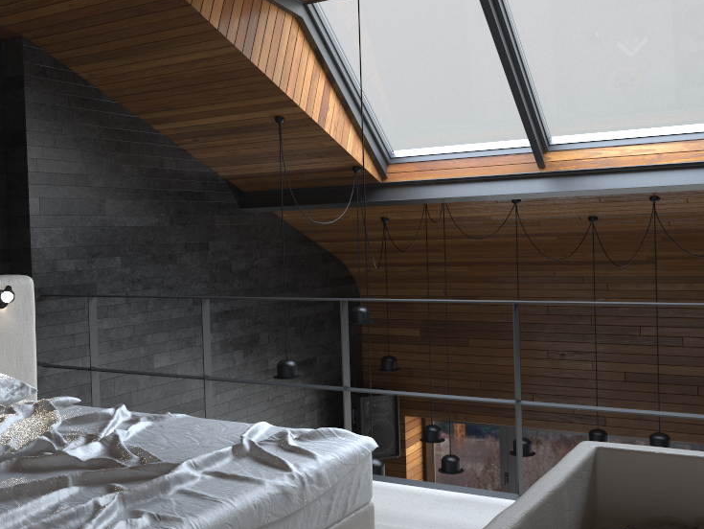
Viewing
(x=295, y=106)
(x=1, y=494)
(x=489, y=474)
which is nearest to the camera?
(x=1, y=494)

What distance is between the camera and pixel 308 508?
2275 millimetres

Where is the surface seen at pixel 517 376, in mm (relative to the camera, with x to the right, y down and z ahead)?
(781, 527, 4081)

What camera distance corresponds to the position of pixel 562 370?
859 centimetres

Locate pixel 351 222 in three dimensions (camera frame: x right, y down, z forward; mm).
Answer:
(-11, -394, 8029)

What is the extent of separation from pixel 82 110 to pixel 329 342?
13.0 ft

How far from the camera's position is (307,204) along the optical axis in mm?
7265

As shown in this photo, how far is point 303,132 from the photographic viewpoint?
6.29 m

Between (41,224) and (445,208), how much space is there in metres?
3.38

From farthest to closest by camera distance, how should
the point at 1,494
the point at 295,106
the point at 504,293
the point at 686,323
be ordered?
the point at 504,293
the point at 686,323
the point at 295,106
the point at 1,494

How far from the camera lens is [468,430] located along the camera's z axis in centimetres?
960

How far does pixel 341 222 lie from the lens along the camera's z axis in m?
8.07

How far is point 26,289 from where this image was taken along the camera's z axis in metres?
3.84

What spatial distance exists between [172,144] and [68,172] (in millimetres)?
1165

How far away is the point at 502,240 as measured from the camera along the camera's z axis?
7.89 metres

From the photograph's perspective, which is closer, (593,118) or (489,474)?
(593,118)

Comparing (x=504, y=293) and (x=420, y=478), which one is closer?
(x=504, y=293)

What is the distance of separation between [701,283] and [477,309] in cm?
217

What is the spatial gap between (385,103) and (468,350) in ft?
11.1

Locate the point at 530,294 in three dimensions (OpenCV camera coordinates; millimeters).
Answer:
(1785, 302, 8672)

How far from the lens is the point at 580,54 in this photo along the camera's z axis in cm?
574

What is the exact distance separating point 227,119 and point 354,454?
13.8ft

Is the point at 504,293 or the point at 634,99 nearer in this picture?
the point at 634,99
